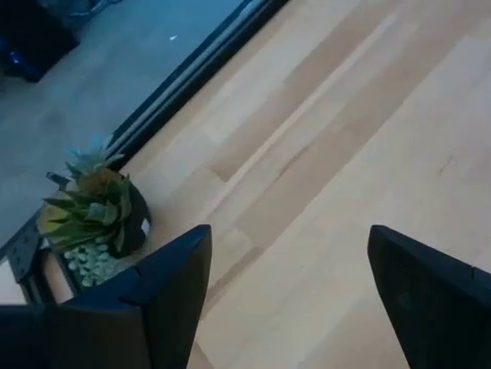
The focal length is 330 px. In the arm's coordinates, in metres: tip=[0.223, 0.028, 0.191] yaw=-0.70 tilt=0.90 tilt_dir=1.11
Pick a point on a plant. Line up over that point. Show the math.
Plant: at (92, 220)
Where the gripper would land: (340, 323)
Error right in the picture ≈ -0.211 m
Error up in the picture ≈ 0.089 m
Picture right, in the arm's axes = (cos(yaw), sin(yaw)) = (cos(-0.70), sin(-0.70)) = (0.765, -0.644)
Picture up, in the arm's axes = (-sin(yaw), cos(yaw)) = (0.644, 0.765)
Move = error right × picture right + error up × picture up = -0.211 × (0.765, -0.644) + 0.089 × (0.644, 0.765) = (-0.104, 0.204) m
Target = tip + move = (0.223, 0.028) + (-0.104, 0.204) = (0.119, 0.232) m
Distance to move = √((-0.104)² + 0.204²) = 0.229 m
Lined up before moving (within 0.02 m)? 0.229 ≥ 0.02, so no
